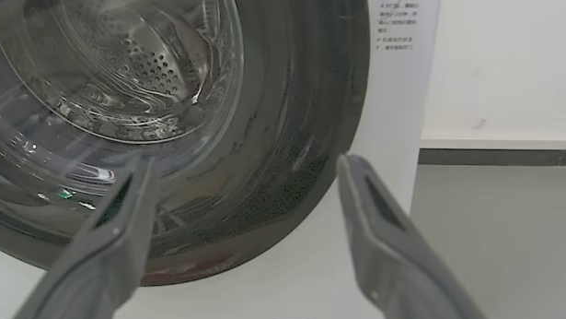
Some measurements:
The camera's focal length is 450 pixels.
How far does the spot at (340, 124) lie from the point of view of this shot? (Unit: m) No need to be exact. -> 0.35 meters.
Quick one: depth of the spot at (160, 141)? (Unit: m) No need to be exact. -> 0.47 meters.
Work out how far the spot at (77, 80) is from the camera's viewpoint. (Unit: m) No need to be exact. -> 0.46 meters.
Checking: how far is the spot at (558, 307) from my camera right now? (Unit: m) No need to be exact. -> 0.71 meters.
